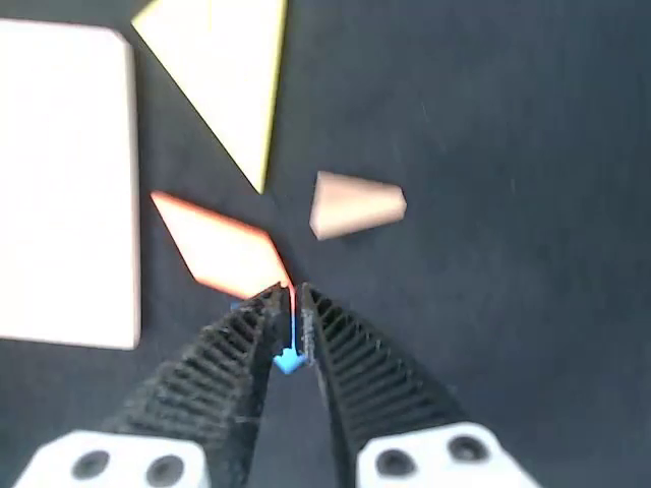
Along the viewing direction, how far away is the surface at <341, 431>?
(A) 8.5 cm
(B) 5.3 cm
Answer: (A) 8.5 cm
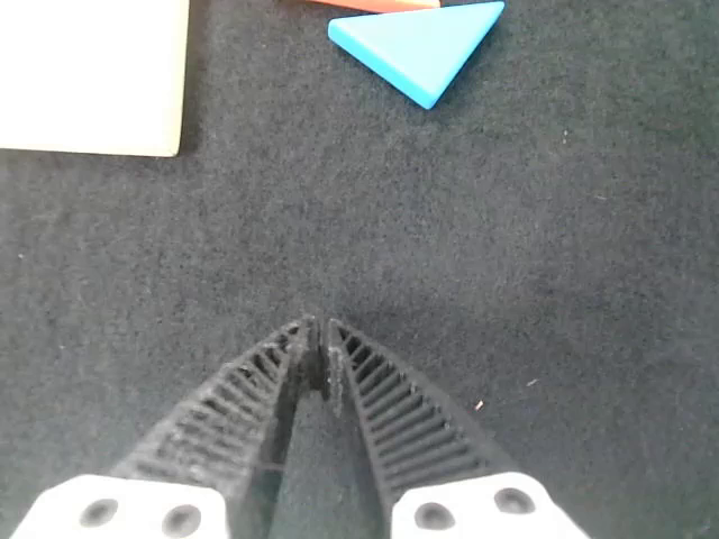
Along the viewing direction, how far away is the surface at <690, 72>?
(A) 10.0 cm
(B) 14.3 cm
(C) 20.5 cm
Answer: (B) 14.3 cm
